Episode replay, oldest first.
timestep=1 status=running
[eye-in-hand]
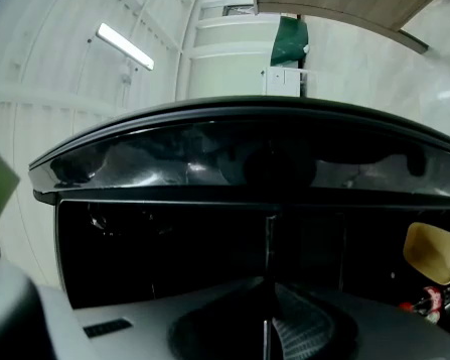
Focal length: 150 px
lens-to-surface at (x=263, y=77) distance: 7.9 feet.
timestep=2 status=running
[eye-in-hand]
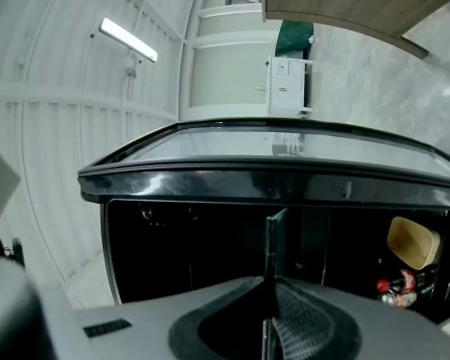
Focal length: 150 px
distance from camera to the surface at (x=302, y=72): 7.2 feet.
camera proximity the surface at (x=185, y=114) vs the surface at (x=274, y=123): The surface at (x=274, y=123).
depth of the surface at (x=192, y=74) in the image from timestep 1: 10.8 feet.
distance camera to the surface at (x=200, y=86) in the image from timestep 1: 10.6 feet.
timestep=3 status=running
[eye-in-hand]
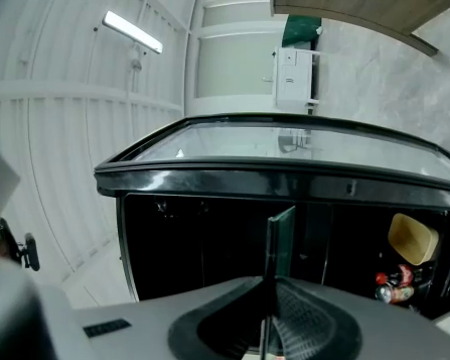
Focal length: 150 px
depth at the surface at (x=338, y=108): 4.5 feet.
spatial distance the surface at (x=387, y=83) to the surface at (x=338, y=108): 2.9 feet.
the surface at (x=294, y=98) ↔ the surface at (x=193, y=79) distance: 7.1 feet.
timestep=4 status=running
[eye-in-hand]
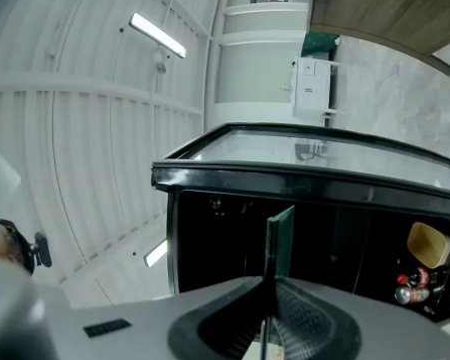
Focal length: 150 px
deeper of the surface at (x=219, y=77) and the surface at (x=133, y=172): The surface at (x=219, y=77).
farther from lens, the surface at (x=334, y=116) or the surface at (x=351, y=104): The surface at (x=334, y=116).
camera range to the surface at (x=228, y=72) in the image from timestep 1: 10.0 feet.
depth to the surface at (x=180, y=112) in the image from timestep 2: 11.2 feet.
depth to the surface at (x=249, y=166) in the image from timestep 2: 0.5 feet.
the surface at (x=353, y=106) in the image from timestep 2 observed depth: 3.1 feet.
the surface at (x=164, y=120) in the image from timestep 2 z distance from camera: 10.4 feet.
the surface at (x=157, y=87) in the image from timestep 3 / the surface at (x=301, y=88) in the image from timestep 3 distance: 8.3 feet.
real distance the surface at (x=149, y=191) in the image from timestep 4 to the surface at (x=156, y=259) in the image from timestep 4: 3.4 feet.
